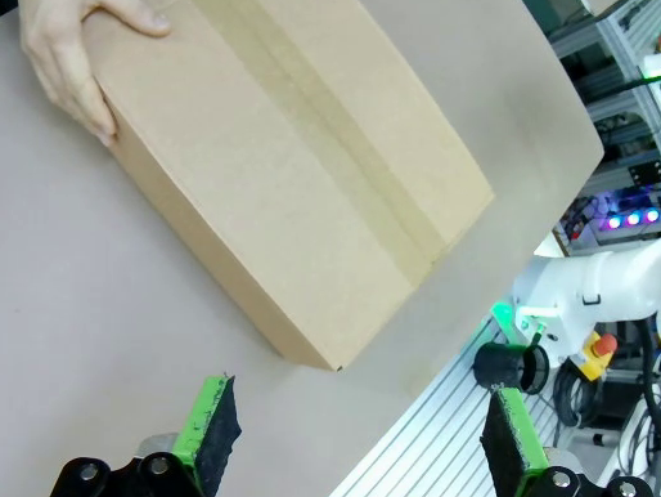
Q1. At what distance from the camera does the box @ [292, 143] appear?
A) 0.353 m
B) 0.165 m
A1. A

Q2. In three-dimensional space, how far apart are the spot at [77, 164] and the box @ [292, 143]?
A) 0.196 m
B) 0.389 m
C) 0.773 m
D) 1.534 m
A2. A

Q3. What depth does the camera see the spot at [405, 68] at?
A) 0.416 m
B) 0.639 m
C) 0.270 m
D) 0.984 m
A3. A

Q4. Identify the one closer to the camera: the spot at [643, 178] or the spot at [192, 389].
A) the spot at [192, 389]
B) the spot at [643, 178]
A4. A

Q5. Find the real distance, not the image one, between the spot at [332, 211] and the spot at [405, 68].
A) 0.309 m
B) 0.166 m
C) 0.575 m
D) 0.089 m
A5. B

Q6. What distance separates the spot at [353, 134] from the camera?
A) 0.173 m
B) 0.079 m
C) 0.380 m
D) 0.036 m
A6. C

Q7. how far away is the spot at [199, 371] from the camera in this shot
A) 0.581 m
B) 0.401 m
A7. B

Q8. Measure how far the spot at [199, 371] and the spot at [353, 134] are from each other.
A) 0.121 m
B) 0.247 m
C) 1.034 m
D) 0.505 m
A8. B

